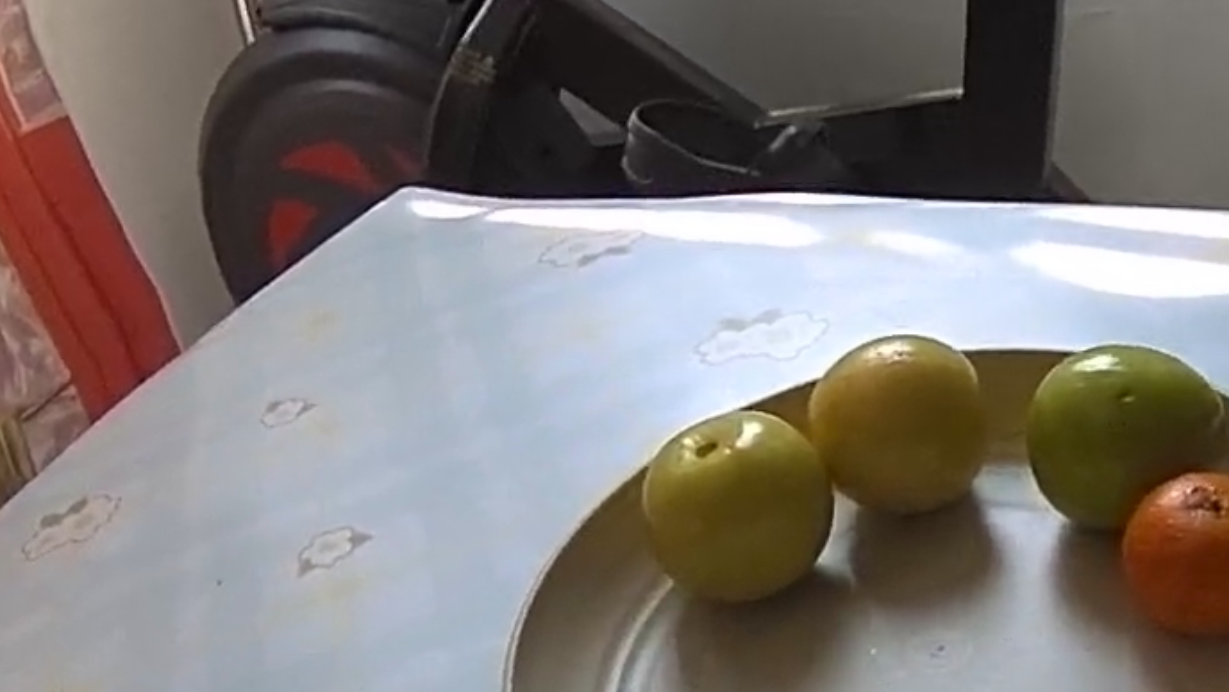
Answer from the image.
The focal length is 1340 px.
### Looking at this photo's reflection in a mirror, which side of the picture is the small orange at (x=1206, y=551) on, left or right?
Left

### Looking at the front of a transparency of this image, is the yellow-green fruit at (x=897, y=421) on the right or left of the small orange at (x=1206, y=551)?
Left

